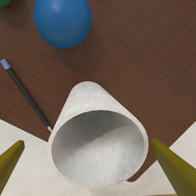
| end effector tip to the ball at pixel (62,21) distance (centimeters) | 10.4 |
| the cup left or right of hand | right |
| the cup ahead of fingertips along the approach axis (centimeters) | 4.2 |
